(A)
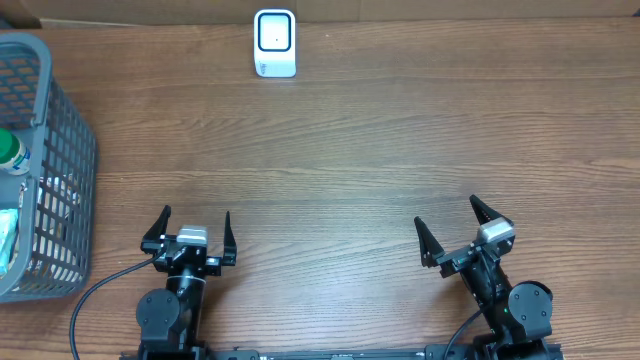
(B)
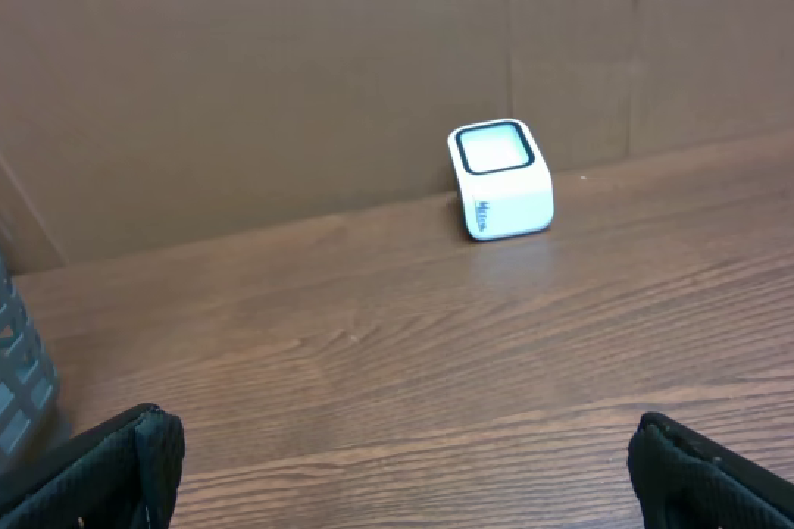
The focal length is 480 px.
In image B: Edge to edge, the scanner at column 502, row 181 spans 9.1 centimeters.
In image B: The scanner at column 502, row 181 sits 47.2 centimeters from the camera.
